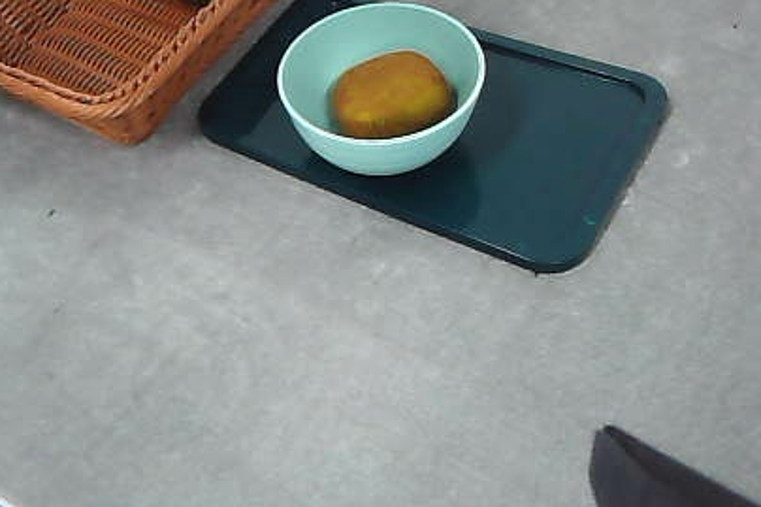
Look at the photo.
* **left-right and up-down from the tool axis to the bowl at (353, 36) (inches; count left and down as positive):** (-2, 0)
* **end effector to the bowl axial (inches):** 17
